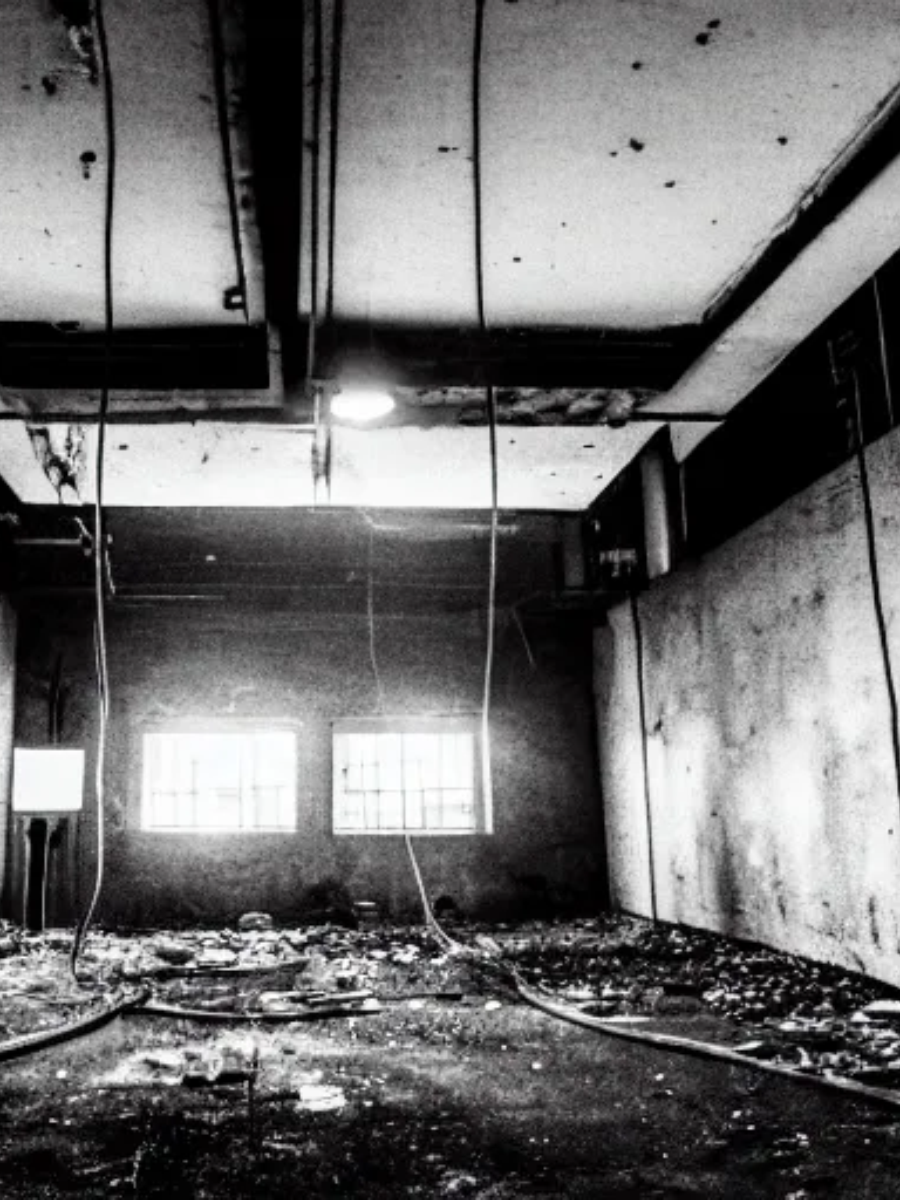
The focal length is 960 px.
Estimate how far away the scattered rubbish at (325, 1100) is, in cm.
290.4
